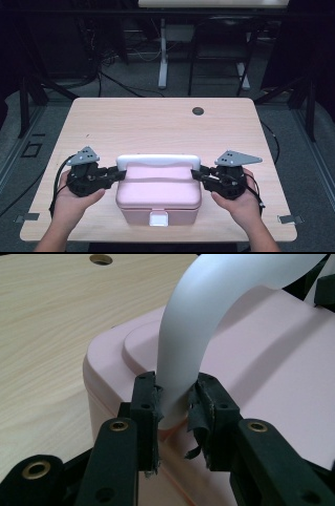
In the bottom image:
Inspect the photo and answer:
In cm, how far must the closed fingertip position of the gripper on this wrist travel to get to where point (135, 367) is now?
3.4

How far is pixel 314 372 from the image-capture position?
0.173 metres

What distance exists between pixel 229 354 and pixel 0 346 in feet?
0.996

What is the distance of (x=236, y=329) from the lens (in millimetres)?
190

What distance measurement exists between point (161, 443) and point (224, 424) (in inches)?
1.25

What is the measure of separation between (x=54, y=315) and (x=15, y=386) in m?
0.141

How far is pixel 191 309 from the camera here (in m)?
0.079

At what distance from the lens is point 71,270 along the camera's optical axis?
441 mm

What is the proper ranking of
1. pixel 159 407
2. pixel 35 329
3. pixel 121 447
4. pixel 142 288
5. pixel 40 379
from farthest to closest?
pixel 142 288
pixel 35 329
pixel 40 379
pixel 159 407
pixel 121 447

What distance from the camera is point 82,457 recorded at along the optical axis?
0.069 m

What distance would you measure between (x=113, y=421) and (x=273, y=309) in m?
0.201

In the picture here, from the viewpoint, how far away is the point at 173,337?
0.273ft

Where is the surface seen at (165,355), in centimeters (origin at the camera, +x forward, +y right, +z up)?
(8.7, -0.1, 0.9)

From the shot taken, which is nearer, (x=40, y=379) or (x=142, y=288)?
(x=40, y=379)

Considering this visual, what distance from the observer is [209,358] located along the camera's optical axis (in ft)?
0.533

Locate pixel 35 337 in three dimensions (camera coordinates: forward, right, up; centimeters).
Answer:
(32.0, -19.3, 6.2)

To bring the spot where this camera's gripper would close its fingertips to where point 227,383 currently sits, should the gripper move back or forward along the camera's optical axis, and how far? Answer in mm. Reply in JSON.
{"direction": "forward", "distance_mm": 26}

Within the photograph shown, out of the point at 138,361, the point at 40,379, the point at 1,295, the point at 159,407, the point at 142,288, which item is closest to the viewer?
the point at 159,407

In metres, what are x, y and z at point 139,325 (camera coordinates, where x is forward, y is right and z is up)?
(0.173, -0.021, 0.042)

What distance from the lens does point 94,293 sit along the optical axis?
0.412 meters

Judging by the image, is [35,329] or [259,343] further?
[35,329]

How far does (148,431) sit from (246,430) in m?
0.032

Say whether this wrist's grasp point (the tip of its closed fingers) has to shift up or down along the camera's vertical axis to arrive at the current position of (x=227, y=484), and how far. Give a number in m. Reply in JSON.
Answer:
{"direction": "down", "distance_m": 0.031}

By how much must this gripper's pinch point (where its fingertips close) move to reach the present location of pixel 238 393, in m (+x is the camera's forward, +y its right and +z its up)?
(0.019, 0.037, 0.000)

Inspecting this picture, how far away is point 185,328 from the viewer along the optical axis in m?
0.081
